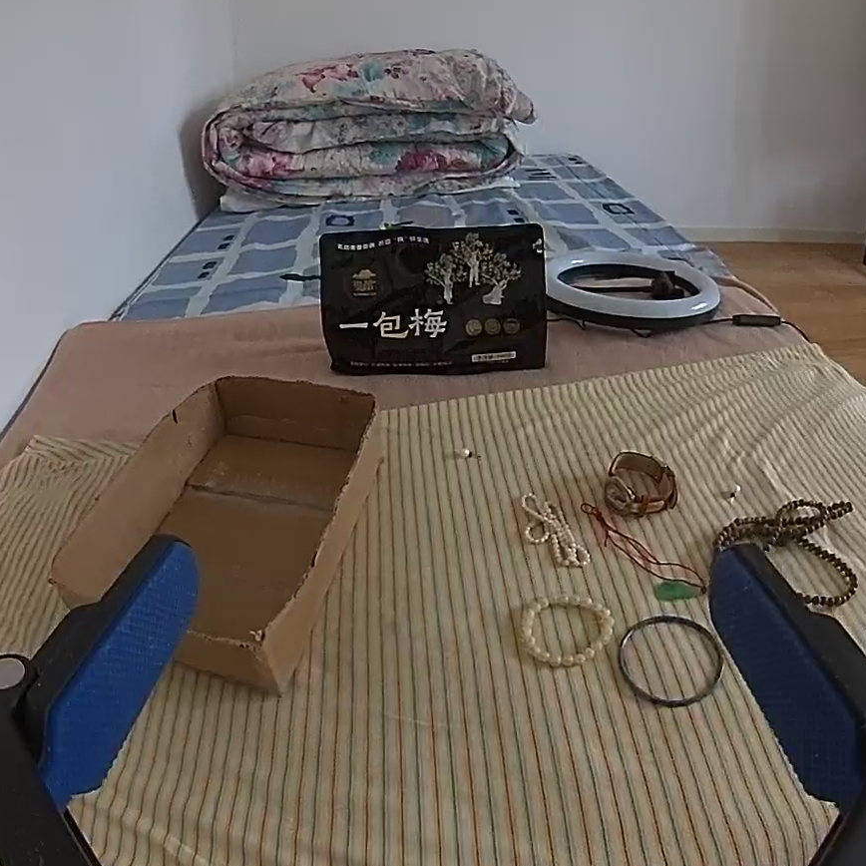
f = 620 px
Whats the length of the black snack bag at (415, 299)
Measure in m.
About 0.235m
Let's figure out how wide the black snack bag at (415, 299) is. Measure in m.
About 0.152m
Please tell me the depth of the striped cloth at (432, 781) as seen from the camera. Measure in m.
About 0.285m
Could you check which is nearer to the camera, the cardboard box at (254, 471) or the black snack bag at (415, 299)?
The cardboard box
